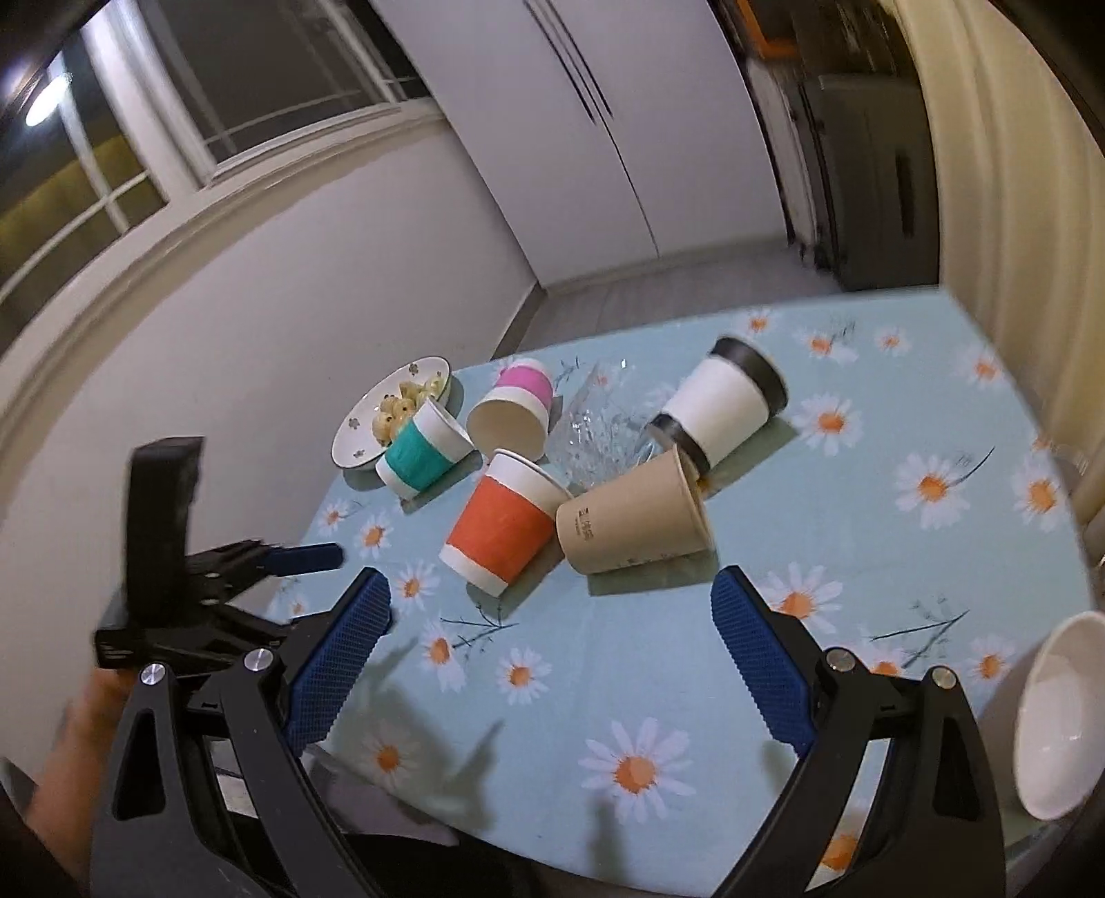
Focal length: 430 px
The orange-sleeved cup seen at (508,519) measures 6.2 centimetres across.
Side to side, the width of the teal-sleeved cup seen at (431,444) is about 6.2 centimetres.
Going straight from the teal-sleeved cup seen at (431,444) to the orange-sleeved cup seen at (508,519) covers 15.3 centimetres.
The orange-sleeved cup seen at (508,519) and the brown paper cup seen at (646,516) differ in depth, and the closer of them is the brown paper cup.
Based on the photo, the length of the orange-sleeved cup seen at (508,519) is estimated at 9.2 centimetres.
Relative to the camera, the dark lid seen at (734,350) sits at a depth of 27.0 centimetres.
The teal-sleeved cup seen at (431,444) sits 40.1 centimetres from the camera.
